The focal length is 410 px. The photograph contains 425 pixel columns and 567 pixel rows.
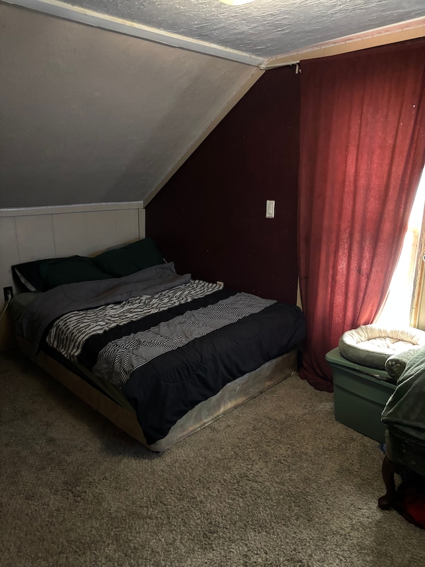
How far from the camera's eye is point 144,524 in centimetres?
173

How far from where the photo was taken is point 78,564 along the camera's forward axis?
155cm

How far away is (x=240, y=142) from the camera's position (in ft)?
9.95

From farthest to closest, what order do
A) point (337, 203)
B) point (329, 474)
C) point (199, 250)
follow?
1. point (199, 250)
2. point (337, 203)
3. point (329, 474)

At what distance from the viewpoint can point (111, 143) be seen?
9.74 feet

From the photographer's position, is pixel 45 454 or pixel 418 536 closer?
pixel 418 536

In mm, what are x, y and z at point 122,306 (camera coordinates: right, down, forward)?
(-618, 155, 2850)

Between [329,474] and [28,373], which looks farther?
[28,373]

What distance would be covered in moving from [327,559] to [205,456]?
2.42ft

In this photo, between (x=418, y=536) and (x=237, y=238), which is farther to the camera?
(x=237, y=238)

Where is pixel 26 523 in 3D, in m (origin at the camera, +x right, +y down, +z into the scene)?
(-0.78, 1.01, 1.74)

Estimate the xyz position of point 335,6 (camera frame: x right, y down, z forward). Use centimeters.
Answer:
(54, -121, 181)

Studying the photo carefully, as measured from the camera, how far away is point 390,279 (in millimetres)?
2336

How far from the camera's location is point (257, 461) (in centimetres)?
210

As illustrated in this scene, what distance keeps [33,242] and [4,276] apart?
1.13 ft

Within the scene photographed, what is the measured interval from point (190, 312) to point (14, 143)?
1528 millimetres

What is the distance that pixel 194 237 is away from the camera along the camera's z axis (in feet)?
11.7

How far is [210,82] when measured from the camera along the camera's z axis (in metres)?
2.78

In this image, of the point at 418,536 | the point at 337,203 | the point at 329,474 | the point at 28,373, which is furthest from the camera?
the point at 28,373

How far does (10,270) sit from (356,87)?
2739mm

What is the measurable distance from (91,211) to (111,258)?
0.50 metres

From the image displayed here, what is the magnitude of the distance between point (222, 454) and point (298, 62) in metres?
2.34

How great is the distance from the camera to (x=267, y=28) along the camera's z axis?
2.10 m
